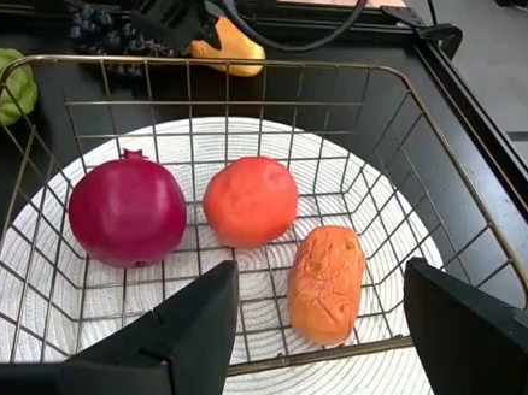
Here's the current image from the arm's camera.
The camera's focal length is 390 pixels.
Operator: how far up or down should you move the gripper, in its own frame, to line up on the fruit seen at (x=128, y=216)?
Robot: 4 cm down
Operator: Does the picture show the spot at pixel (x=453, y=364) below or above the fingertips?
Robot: Below
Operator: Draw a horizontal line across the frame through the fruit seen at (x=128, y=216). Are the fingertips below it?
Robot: Yes
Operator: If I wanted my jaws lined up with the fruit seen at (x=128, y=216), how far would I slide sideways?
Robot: 12 cm left
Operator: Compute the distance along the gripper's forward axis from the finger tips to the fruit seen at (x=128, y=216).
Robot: Around 15 cm
